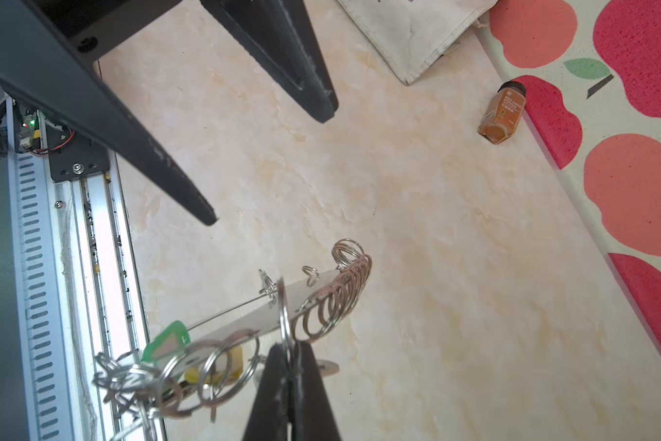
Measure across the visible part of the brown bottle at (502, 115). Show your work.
Real size ≈ 11.3 cm
Edges: (490, 141), (519, 82)
Size in pixels = √((519 - 490)² + (141 - 82)²) = 66 px
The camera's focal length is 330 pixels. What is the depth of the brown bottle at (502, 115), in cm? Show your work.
Distance = focal length · real size / size in pixels = 330 · 11.3 / 66 = 56.5 cm
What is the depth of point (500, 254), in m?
0.517
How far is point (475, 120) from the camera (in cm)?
59.7
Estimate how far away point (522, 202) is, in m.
0.556
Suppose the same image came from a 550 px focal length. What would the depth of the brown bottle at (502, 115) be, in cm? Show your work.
Distance = focal length · real size / size in pixels = 550 · 11.3 / 66 = 94.2 cm
